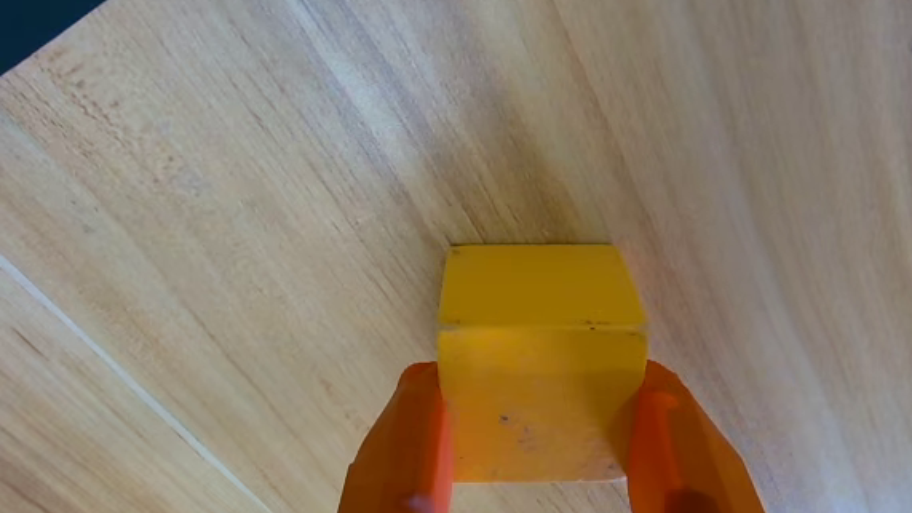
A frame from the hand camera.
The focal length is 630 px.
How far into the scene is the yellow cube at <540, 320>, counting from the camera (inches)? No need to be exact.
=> 5 inches
